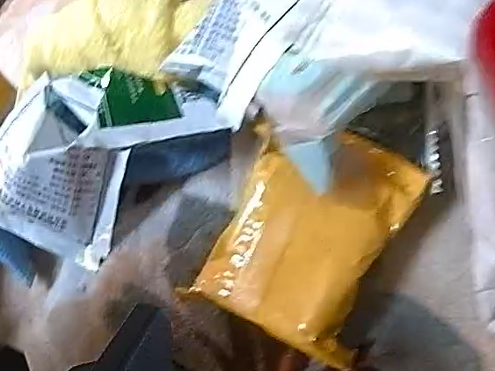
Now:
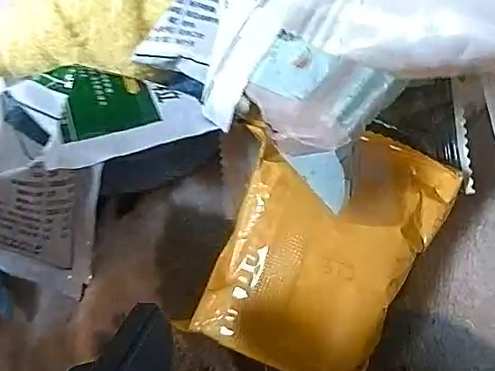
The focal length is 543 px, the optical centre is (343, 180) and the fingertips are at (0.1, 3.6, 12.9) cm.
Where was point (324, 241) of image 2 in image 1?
[309, 221]
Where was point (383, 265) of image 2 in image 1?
[357, 243]
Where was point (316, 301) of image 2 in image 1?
[300, 270]
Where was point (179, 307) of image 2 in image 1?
[184, 279]
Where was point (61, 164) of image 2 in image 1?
[96, 145]
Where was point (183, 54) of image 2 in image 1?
[205, 65]
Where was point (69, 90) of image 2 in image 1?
[105, 88]
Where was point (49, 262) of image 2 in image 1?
[72, 236]
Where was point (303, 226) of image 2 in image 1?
[294, 208]
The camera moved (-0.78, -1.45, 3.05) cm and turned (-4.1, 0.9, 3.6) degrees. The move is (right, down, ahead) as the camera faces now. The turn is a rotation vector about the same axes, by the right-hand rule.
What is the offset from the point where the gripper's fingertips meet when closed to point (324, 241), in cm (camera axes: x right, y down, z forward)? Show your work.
Same point in image 1: (309, 221)
Lens distortion: small
Without the rotation = (309, 221) rotated by (4.1, -0.9, -3.6) degrees = (302, 184)
Parallax in y = 184 - 241 = -57 px
Pixels from centre = 184 - 180 = 4 px
Depth = (focal length × move down - pixels from centre × move ahead) / parallax = (543 × (-1.45) - 4 × 3.05) / (-57) = (-787.35 - 12.2) / (-57) = -799.55 / (-57) = 14.0 cm
Right of the camera = (x - centre x) × depth / focal length = (324 - 343) × 14.0 / 543 = -0.5 cm
Down from the camera = (y - centre y) × depth / focal length = (241 - 180) × 14.0 / 543 = 1.6 cm
From the fingertips = (right, down, depth) - fingertips = (-0.5, 1.6, 14.0) - (0.1, 3.6, 12.9) = (-0.6, -2.0, 1.1) cm
Between the fingers? no
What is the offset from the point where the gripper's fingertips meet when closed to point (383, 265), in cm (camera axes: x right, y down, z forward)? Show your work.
Same point in image 1: (357, 243)
Lens distortion: small
Without the rotation = (357, 243) rotated by (4.1, -0.9, -3.6) degrees = (351, 203)
Parallax in y = 203 - 265 = -62 px
Pixels from centre = 203 - 180 = 23 px
Depth = (focal length × move down - pixels from centre × move ahead) / parallax = (543 × (-1.45) - 23 × 3.05) / (-62) = (-787.35 - 70.15) / (-62) = -857.5 / (-62) = 13.8 cm
Right of the camera = (x - centre x) × depth / focal length = (383 - 343) × 13.8 / 543 = 1.0 cm
Down from the camera = (y - centre y) × depth / focal length = (265 - 180) × 13.8 / 543 = 2.2 cm
From the fingertips = (right, down, depth) - fingertips = (1.0, 2.2, 13.8) - (0.1, 3.6, 12.9) = (0.9, -1.4, 0.9) cm
Between the fingers? maybe
